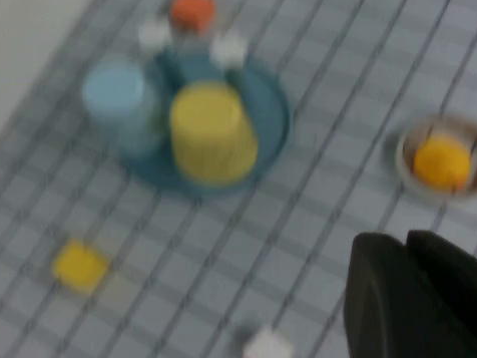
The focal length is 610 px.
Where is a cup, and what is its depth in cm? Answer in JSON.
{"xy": [211, 132], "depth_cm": 64.2}
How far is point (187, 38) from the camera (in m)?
0.840
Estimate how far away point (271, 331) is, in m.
0.626
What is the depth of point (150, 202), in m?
0.731
